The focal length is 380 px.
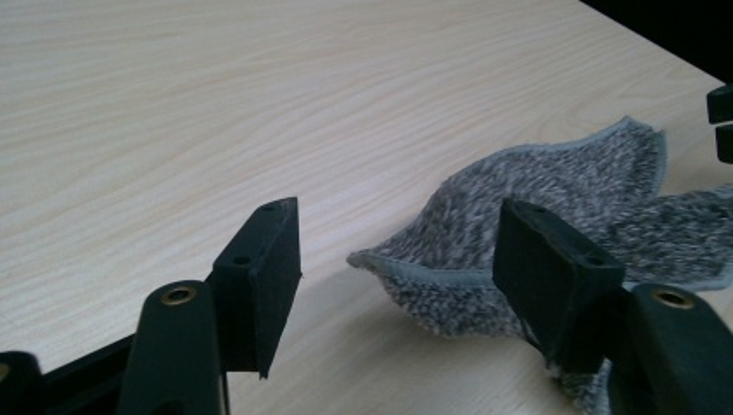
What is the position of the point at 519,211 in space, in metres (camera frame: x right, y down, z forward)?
(0.036, 0.001, 0.089)

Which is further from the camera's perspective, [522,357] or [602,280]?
[522,357]

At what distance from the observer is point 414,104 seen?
0.943 feet

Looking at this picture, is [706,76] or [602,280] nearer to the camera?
[602,280]

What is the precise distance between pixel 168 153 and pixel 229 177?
0.134 ft

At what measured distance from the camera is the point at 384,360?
17.0 cm

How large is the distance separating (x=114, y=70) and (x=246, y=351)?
274 millimetres

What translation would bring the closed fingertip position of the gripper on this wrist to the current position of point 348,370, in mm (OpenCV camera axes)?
(-18, 65, 52)

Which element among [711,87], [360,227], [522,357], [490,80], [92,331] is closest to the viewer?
[92,331]

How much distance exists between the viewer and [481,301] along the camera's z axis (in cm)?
13.6

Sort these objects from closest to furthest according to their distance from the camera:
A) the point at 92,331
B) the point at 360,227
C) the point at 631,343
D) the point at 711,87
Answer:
the point at 631,343, the point at 92,331, the point at 360,227, the point at 711,87

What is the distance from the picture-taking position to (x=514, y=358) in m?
0.179

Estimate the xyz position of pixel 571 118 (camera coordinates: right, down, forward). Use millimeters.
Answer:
(169, -74, 308)

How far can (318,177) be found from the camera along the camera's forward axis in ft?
0.756

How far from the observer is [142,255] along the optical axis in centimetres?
18.4

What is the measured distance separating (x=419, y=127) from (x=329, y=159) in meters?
0.075

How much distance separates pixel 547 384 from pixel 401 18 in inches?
13.21

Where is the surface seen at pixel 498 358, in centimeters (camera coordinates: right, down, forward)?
(6.3, 7.2, 17.8)

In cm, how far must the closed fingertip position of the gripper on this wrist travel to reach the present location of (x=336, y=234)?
9.8

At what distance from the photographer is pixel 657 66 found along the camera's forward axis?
38.9 cm

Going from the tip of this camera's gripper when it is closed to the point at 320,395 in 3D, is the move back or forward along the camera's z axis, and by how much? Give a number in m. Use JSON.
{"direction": "forward", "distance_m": 0.045}

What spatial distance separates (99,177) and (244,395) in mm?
146

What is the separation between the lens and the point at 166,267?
0.597 feet

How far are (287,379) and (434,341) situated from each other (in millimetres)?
70

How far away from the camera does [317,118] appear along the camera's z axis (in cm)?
26.2

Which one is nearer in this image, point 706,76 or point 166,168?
point 166,168

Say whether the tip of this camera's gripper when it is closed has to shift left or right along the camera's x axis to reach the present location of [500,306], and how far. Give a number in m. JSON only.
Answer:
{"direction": "right", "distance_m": 0.040}
